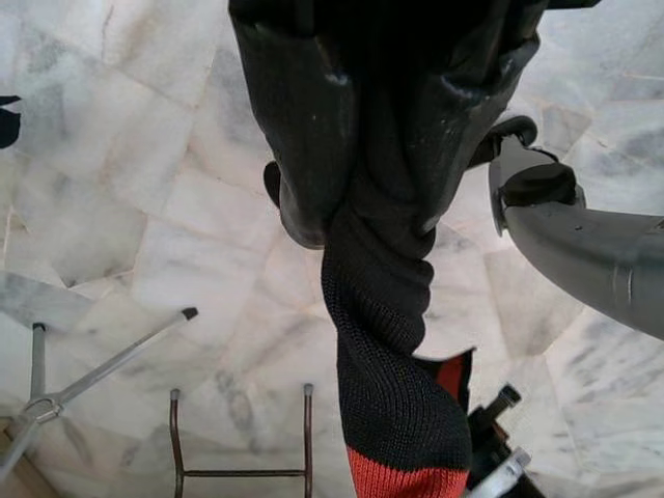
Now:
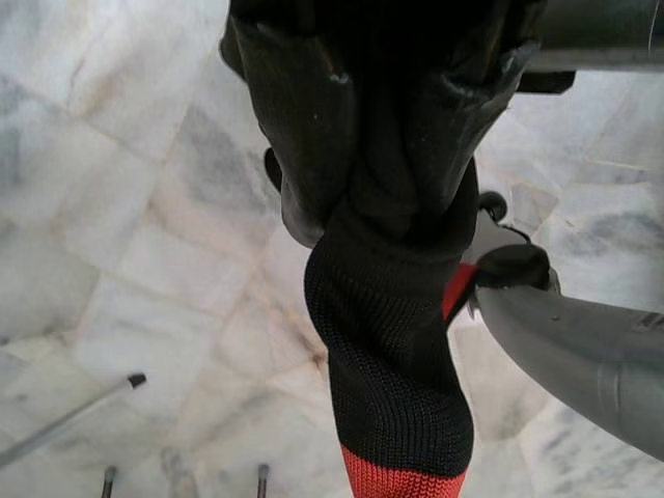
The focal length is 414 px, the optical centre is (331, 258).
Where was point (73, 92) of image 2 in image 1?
[105, 42]
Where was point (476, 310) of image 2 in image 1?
[504, 230]
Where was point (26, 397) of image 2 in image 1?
[96, 331]
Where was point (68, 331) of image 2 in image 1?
[126, 272]
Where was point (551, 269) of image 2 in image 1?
[577, 186]
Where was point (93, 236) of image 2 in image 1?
[139, 182]
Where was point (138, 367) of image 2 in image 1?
[190, 302]
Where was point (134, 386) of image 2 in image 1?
[188, 319]
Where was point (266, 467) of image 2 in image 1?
[310, 385]
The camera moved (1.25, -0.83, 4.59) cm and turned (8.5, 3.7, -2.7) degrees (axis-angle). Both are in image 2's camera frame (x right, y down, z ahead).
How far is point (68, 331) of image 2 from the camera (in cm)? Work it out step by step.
Same point in image 1: (126, 272)
Lens distortion: small
Corrected for the turn = (126, 272) rotated by (-8.5, -3.7, 2.7) degrees = (86, 325)
Shift in x = 86 - 68 = 18 px
Pixels from centre = 86 - 331 = -245 px
Depth = (focal length · move right - pixels from centre · move ahead) / shift = (414 · 1.25 - (-245) · 4.59) / 18 = (517.5 - (-1124.55)) / 18 = 1642.05 / 18 = 91.2 cm
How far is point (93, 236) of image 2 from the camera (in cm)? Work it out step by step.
Same point in image 1: (139, 182)
Lens distortion: small
Corrected for the turn = (139, 182) rotated by (-8.5, -3.7, 2.7) degrees = (112, 233)
Shift in x = 112 - 93 = 19 px
Pixels from centre = 112 - 331 = -219 px
Depth = (focal length · move right - pixels from centre · move ahead) / shift = (414 · 1.25 - (-219) · 4.59) / 19 = (517.5 - (-1005.21)) / 19 = 1522.71 / 19 = 80.1 cm
